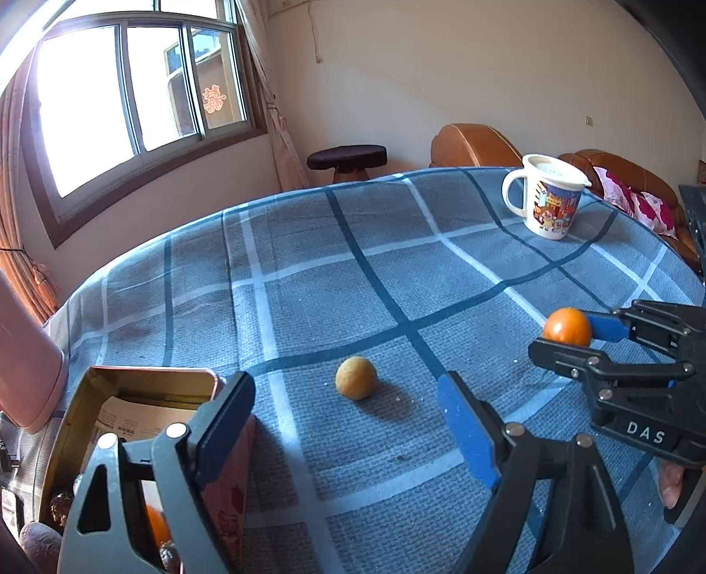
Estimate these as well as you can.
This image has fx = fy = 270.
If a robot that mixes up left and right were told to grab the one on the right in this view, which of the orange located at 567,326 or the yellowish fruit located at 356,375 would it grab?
the yellowish fruit

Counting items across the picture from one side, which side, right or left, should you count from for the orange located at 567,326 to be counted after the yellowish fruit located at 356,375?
left

